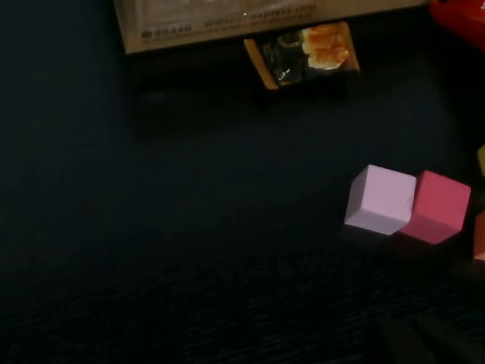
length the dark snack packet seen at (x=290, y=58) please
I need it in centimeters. 8.4
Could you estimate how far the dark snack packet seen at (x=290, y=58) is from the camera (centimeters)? 43.9
